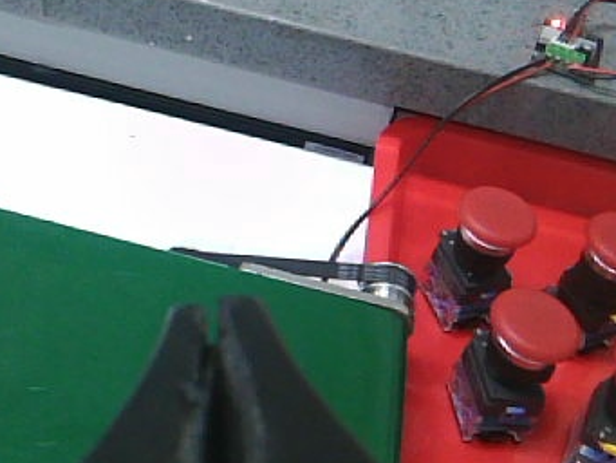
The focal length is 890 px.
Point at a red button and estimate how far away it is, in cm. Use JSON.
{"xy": [495, 221], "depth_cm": 42.7}
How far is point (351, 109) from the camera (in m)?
0.542
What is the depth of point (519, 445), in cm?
42.4
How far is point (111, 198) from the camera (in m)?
0.514
